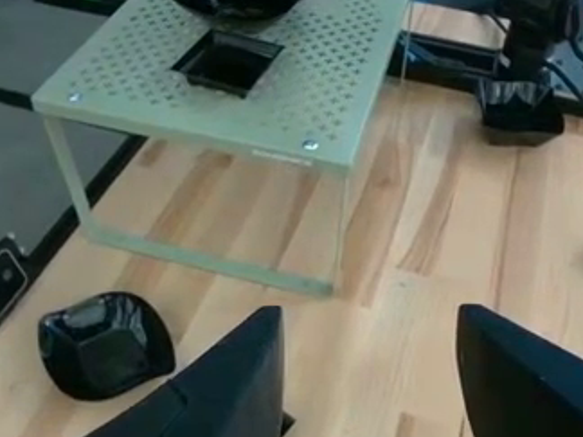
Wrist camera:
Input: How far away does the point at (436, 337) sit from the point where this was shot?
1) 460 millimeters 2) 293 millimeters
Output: 1
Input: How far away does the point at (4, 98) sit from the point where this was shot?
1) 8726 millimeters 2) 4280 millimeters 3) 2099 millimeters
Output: 3
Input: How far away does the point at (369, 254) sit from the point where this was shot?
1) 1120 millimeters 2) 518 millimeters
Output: 2
